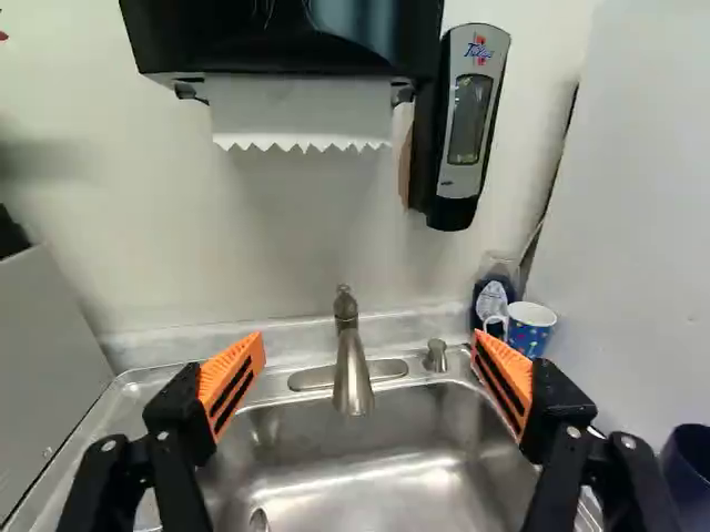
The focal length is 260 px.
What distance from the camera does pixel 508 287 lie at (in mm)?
565

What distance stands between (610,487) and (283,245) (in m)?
0.53

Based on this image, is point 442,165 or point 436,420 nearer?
point 442,165

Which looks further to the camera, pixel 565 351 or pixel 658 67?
pixel 565 351

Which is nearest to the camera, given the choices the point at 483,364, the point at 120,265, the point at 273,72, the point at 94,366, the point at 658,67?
the point at 483,364

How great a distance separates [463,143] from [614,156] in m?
0.23

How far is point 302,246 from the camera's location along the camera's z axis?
0.55 metres

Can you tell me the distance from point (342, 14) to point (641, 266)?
48.4 cm

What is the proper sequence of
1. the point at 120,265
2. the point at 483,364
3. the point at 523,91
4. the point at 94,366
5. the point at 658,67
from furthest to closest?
the point at 94,366, the point at 120,265, the point at 523,91, the point at 658,67, the point at 483,364

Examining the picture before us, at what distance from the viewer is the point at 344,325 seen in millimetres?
496

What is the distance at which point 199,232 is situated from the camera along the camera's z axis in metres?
0.50

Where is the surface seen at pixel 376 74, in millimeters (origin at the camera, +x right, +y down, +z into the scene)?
(11, -207, 269)

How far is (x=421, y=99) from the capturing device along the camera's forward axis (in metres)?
0.44

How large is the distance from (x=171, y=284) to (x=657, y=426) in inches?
33.33

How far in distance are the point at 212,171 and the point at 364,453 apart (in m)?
0.64

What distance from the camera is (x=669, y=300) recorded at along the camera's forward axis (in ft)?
1.09

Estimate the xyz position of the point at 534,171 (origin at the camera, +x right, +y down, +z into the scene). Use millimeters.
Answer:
(348, -219, 543)

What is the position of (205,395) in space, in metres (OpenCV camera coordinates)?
(-0.073, 0.054, 0.121)

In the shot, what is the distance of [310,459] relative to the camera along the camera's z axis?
556 mm

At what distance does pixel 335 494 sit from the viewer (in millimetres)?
537

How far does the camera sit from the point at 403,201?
53.7cm

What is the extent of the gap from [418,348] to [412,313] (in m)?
0.09

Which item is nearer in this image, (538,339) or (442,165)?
(442,165)
